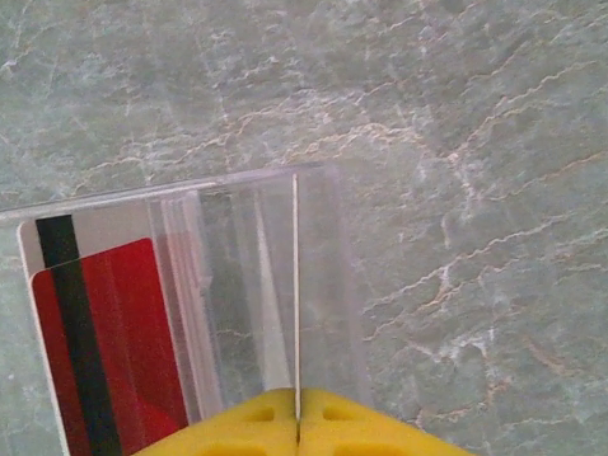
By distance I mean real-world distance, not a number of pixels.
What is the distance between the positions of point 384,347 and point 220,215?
0.263 ft

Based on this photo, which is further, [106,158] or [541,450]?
[541,450]

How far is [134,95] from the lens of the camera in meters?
0.17

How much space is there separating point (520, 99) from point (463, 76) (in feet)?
0.08

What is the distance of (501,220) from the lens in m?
0.20

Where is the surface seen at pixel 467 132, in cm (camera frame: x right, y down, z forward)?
(6.3, -3.7, 19.2)

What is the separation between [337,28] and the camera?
0.18 m

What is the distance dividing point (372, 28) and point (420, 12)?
2.0cm

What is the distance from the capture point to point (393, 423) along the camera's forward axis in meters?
0.08

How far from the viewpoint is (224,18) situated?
17.3 centimetres

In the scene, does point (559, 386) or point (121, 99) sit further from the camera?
point (559, 386)

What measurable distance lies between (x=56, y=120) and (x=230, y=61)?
0.204 ft

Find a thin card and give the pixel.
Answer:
[297, 294]

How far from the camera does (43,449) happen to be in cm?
17.2

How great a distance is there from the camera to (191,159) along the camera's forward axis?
0.571ft

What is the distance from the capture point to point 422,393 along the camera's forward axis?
0.641ft

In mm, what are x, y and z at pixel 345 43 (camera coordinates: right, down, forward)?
(15, -67, 181)

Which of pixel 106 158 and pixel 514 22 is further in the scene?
pixel 514 22
